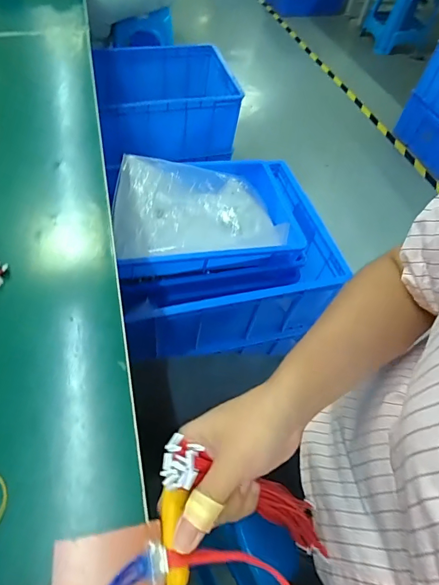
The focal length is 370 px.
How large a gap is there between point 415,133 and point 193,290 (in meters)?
1.42

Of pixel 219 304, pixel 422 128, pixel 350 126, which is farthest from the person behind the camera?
pixel 350 126

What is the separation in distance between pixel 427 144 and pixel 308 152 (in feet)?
1.67

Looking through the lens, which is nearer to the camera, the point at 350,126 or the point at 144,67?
the point at 144,67

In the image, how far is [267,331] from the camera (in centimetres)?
94.7

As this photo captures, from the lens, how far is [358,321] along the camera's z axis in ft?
1.24

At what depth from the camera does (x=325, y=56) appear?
201.8cm

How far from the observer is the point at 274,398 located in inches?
12.35

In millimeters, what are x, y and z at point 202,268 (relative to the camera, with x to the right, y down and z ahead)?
(-38, -55, 762)

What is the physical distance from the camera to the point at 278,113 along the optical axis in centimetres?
192.5

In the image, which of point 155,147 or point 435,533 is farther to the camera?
point 155,147

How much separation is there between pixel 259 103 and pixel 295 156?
364 mm

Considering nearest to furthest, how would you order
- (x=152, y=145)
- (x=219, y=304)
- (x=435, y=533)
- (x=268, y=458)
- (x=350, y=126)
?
(x=435, y=533) → (x=268, y=458) → (x=219, y=304) → (x=152, y=145) → (x=350, y=126)

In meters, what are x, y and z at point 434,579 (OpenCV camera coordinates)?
(0.134, 0.176, 0.272)

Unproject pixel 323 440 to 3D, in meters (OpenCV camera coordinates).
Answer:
(0.115, 0.162, 0.456)

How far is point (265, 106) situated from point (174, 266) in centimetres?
155.1

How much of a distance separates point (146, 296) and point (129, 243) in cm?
11.8

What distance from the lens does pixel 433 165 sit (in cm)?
164.8

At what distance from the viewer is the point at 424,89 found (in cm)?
147.0

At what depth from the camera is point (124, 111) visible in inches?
41.16

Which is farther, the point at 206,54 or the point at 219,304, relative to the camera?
the point at 206,54

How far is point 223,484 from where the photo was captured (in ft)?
0.93

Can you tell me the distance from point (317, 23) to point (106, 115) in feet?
6.34
